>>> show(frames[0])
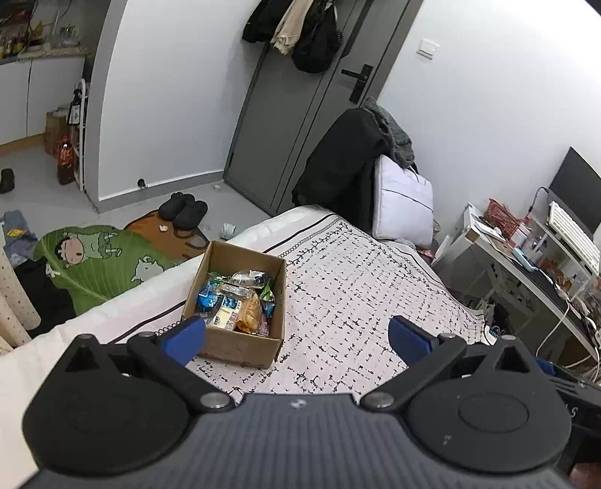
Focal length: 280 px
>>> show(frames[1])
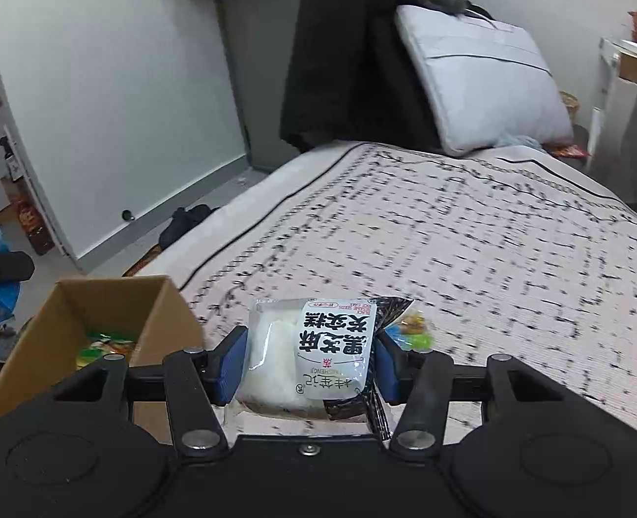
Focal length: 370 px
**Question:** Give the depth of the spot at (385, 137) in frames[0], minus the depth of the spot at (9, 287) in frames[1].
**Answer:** 69.5 cm

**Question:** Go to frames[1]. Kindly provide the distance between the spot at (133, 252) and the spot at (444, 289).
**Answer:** 123.7 cm

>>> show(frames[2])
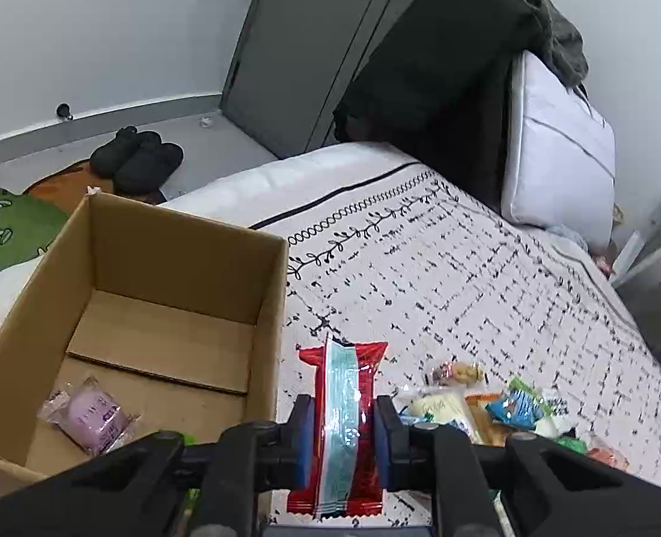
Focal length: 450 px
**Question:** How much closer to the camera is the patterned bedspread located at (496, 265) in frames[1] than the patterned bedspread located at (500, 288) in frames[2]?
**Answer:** 15.6 cm

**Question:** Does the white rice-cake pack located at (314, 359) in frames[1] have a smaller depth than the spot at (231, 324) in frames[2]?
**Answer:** yes

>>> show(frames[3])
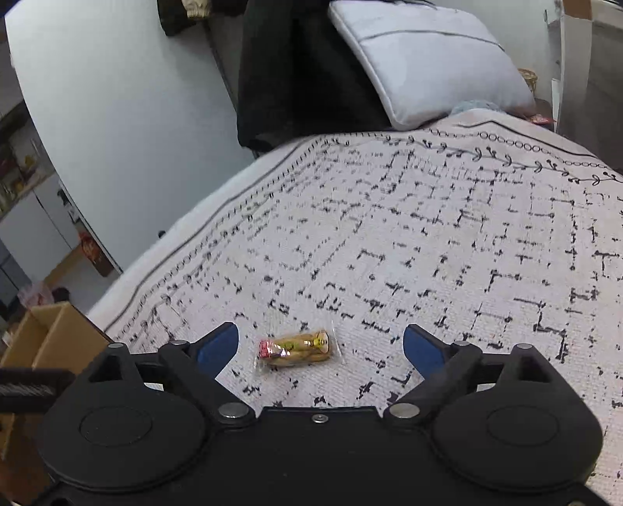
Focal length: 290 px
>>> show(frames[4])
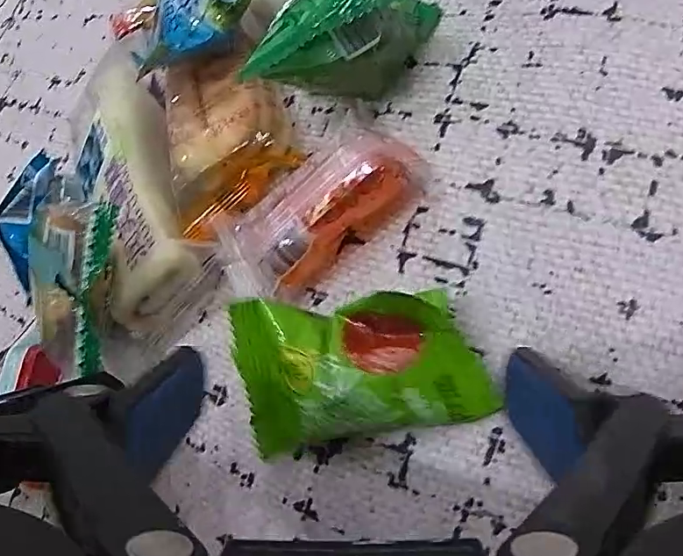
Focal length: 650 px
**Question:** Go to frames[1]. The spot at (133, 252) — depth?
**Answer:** 126.9 cm

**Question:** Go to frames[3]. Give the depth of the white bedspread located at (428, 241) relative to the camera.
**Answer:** 22.6 cm

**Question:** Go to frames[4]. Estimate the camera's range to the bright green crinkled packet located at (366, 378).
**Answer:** 14.9 cm

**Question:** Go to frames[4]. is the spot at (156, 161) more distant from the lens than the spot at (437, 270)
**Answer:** yes

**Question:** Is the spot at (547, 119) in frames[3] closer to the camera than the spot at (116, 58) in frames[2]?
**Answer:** yes

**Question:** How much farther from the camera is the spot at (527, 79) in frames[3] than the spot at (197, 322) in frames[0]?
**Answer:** 32.0 cm

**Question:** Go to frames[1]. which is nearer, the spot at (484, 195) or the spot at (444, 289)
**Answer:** the spot at (444, 289)

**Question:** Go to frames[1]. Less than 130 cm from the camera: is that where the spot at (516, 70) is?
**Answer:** yes

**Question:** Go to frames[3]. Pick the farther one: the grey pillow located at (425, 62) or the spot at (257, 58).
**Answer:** the spot at (257, 58)

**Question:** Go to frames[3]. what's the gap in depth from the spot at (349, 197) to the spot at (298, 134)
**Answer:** 18.5 cm

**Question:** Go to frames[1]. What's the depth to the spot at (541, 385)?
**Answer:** 7.3 cm

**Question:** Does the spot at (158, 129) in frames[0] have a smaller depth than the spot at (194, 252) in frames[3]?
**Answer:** no

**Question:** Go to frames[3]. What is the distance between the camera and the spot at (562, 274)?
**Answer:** 15.3 cm

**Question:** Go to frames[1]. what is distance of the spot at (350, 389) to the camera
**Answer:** 11.3 cm

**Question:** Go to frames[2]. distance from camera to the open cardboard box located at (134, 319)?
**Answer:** 32.3 cm

